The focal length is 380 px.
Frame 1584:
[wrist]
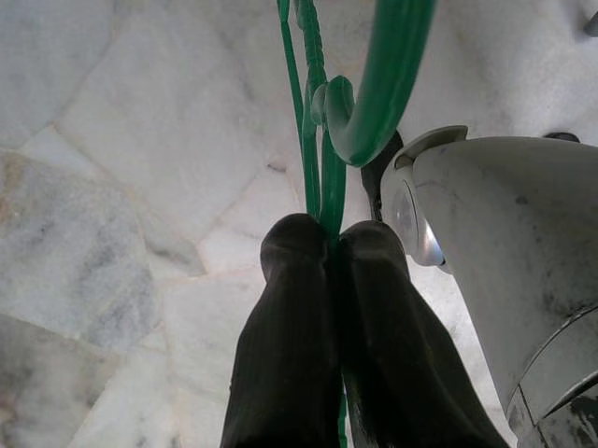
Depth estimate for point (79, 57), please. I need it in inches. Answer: 23.5 inches
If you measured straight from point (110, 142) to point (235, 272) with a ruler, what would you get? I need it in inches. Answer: 12.0 inches
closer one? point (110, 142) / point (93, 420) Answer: point (110, 142)
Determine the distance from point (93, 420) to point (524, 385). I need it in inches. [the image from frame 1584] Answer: 35.2 inches
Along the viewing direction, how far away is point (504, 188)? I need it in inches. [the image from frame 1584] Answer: 6.0 inches
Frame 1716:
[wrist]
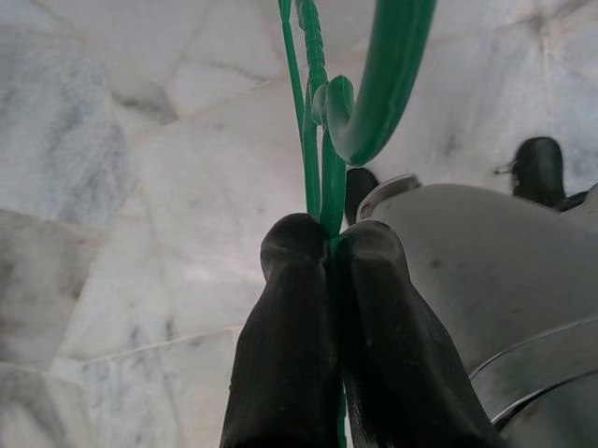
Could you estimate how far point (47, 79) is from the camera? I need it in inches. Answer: 25.3 inches
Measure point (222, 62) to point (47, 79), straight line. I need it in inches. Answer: 12.2 inches
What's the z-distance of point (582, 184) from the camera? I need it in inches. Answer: 23.3 inches
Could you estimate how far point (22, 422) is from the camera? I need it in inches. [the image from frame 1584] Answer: 31.3 inches
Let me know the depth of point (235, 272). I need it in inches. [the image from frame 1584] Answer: 26.3 inches
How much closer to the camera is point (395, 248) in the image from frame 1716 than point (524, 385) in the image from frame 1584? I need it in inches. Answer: 1.5 inches
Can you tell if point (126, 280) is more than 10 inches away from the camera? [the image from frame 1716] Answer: yes
